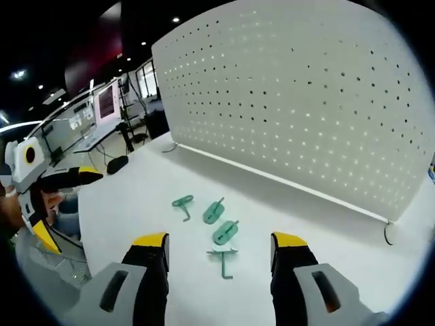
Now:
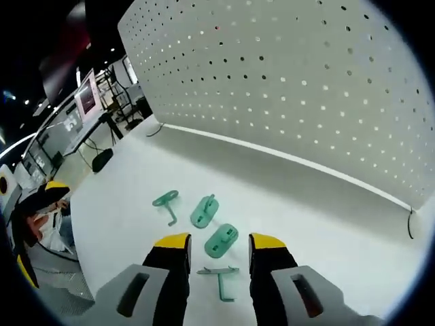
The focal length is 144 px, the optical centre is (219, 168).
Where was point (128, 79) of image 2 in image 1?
[138, 92]
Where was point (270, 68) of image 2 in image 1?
[270, 115]
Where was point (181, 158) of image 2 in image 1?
[195, 173]
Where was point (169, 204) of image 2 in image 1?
[185, 206]
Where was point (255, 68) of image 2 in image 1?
[260, 113]
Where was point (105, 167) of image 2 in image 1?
[120, 171]
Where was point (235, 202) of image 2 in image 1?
[236, 208]
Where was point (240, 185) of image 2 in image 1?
[240, 196]
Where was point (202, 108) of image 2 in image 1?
[216, 136]
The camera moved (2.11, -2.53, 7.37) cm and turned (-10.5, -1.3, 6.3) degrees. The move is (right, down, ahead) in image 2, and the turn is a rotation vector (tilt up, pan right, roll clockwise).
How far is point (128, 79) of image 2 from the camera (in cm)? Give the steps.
Match in image 1: (138, 92)
Lens distortion: too large to triangulate
Depth ≈ 406.2 cm
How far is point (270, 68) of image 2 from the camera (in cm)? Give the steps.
Match in image 1: (270, 115)
Lens distortion: too large to triangulate
Depth ≈ 13.1 cm
